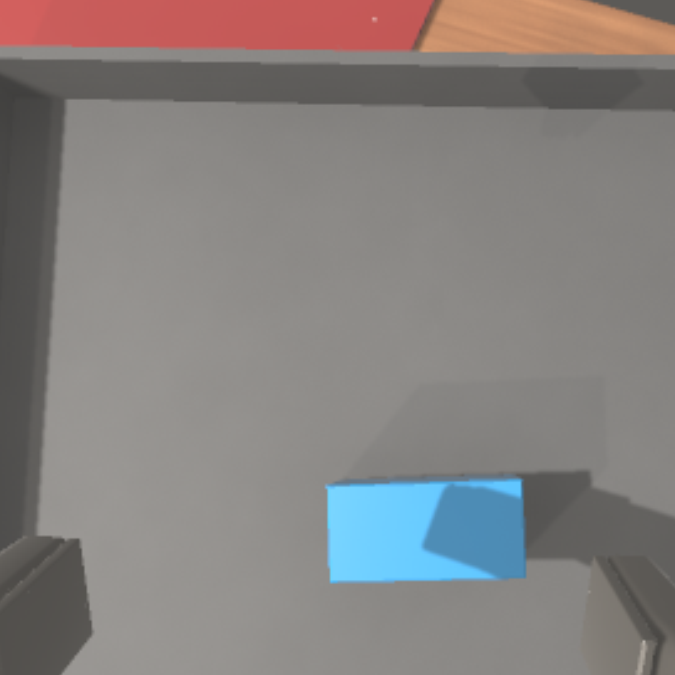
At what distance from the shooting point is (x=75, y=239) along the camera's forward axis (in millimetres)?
240

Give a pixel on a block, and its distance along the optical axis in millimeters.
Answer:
(425, 529), 174 millimeters

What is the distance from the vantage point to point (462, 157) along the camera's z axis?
0.724 feet

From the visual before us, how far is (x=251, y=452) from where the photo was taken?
216 mm

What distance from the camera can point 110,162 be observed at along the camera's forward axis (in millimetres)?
243

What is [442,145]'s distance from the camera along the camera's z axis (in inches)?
8.77

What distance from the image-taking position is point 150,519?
0.218 metres

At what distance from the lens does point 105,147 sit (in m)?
0.244
